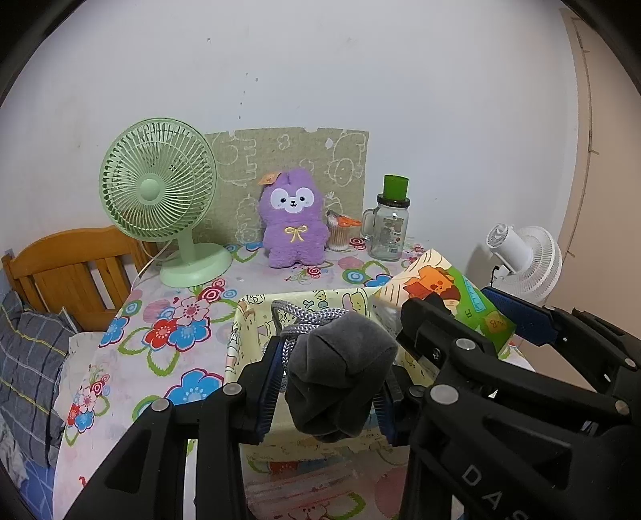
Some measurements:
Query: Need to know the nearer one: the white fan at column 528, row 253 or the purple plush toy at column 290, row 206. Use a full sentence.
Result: Looking at the white fan at column 528, row 253 and the purple plush toy at column 290, row 206, the camera sits closer to the purple plush toy.
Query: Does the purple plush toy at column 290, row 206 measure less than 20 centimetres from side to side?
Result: Yes
